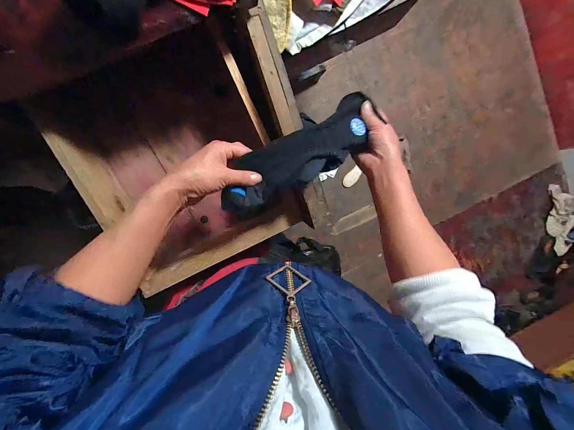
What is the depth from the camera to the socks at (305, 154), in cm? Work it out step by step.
Edge pixels: (221, 203), (363, 121)
Real size across the line of sight ≈ 23.7 cm
Size in pixels = sqrt((363 - 221)^2 + (203 - 121)^2) = 164 px
Focal length ≈ 260 px
Depth = focal length * real size / size in pixels = 260 * 23.7 / 164 = 37.6 cm
